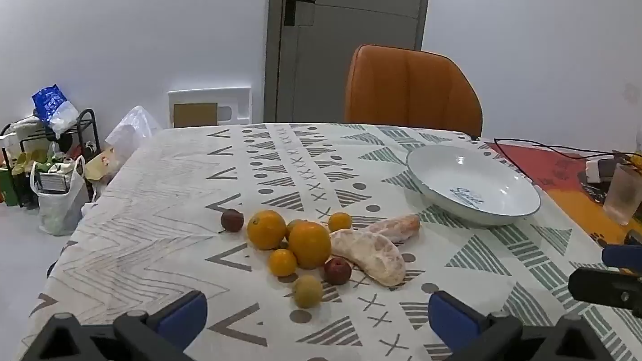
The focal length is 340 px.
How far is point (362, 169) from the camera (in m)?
0.483
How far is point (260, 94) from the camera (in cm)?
172.0
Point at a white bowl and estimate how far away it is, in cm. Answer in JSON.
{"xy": [472, 186], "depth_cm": 47.5}
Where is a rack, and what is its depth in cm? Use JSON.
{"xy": [86, 119], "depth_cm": 148.0}
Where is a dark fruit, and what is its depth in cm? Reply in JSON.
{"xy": [337, 271], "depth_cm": 29.0}
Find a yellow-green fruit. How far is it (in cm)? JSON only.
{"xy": [307, 288], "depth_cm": 26.4}
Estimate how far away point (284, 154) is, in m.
0.517
